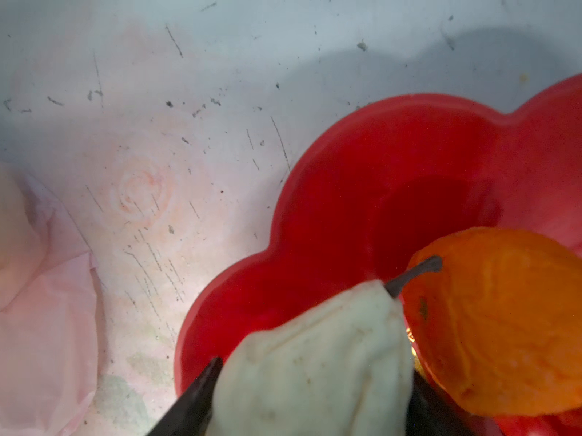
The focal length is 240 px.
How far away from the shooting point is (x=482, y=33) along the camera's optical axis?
121 mm

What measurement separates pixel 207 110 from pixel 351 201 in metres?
0.095

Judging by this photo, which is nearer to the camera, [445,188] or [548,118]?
[548,118]

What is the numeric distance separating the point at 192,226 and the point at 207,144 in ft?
0.148

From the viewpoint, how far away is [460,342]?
0.247 ft

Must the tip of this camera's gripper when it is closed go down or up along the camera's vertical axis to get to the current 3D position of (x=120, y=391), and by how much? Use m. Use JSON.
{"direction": "down", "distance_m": 0.051}

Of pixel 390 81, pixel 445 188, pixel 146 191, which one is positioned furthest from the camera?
pixel 146 191

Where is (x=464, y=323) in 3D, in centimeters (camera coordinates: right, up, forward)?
(5.5, -3.1, 7.4)

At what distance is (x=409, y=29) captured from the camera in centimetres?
12.6

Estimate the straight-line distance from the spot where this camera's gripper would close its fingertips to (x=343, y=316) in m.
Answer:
0.034

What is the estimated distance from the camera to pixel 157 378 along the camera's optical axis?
0.513ft

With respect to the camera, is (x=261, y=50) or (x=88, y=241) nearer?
(x=261, y=50)

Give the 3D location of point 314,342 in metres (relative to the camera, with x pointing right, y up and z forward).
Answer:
(0.007, -0.034, 0.070)

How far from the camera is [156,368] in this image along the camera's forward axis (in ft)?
0.512

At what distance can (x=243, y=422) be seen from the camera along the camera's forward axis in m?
0.065

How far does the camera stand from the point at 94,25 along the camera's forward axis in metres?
0.148

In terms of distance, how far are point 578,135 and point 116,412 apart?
26.9 centimetres

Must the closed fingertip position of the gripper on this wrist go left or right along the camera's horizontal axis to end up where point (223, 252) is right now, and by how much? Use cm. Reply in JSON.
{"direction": "left", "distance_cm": 4.3}

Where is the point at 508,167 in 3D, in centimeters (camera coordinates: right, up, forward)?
(8.2, 1.8, 8.9)

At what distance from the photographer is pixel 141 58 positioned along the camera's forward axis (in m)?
0.145

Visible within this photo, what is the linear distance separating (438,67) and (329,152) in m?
0.090

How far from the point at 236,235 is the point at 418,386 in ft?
0.353

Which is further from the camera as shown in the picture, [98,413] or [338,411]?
[98,413]

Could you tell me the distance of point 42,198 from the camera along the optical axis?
159 millimetres

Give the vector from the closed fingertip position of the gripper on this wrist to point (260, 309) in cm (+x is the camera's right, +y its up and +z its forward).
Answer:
(-1.7, 1.5, 1.8)

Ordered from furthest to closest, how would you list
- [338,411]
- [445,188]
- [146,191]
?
[146,191] > [445,188] > [338,411]

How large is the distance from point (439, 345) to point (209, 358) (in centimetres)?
8.9
